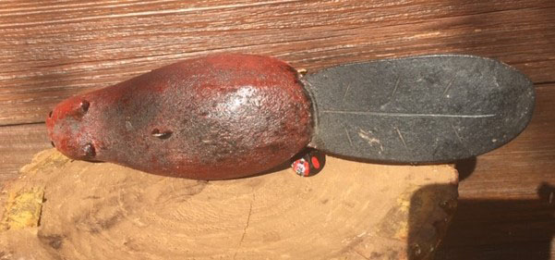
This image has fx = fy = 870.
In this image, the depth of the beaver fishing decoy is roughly 390 mm.
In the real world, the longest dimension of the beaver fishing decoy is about 220 mm.
